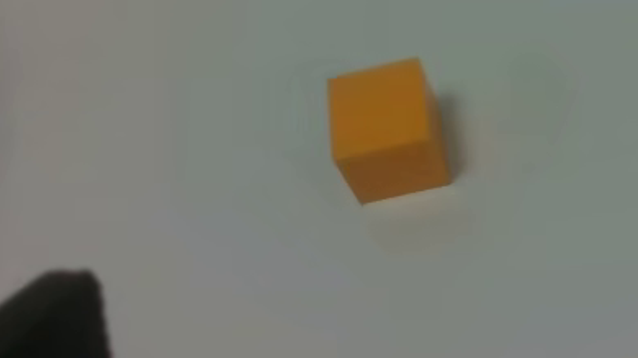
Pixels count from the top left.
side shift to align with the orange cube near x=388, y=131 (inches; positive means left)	0.9
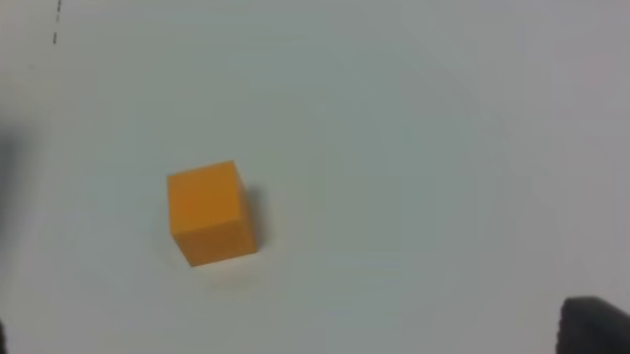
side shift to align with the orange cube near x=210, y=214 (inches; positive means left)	0.9
